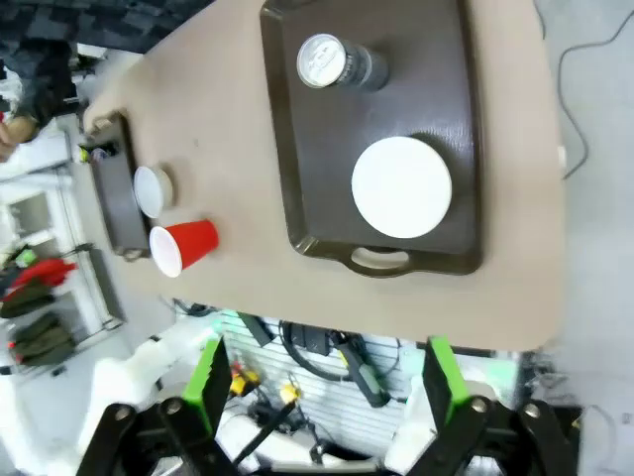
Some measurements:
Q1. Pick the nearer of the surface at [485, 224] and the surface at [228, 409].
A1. The surface at [485, 224].

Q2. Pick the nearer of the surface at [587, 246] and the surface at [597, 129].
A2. The surface at [597, 129].

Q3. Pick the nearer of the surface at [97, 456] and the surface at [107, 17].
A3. The surface at [97, 456].

